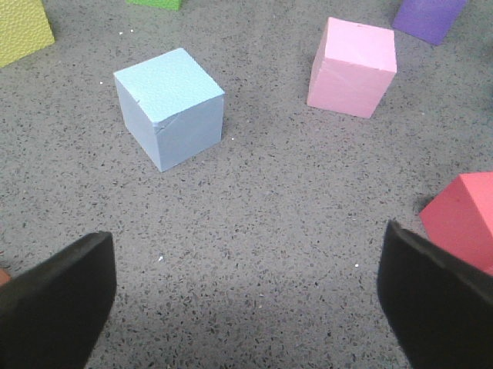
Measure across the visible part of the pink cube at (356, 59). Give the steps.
Physical span ~ 8.1 cm
Edges: (345, 112), (364, 24)
Apparent span = sqrt((364 - 345)**2 + (112 - 24)**2) = 90 px
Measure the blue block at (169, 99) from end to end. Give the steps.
Physical span ~ 8.2 cm
Edges: (148, 60), (198, 152)
Apparent span = sqrt((198 - 148)**2 + (152 - 60)**2) = 105 px
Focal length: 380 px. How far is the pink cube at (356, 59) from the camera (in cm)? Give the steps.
Distance from the camera = focal length * physical span / apparent span = 380 * 8.1 / 90 = 34.2 cm
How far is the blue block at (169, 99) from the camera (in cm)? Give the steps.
Distance from the camera = focal length * physical span / apparent span = 380 * 8.2 / 105 = 29.7 cm
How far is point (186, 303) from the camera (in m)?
0.250
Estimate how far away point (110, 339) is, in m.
0.234
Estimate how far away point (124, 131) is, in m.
0.325
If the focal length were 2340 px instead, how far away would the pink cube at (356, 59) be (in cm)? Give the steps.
Distance from the camera = focal length * physical span / apparent span = 2340 * 8.1 / 90 = 210.6 cm
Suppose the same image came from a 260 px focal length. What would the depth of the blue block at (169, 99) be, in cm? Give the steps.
Distance from the camera = focal length * physical span / apparent span = 260 * 8.2 / 105 = 20.3 cm
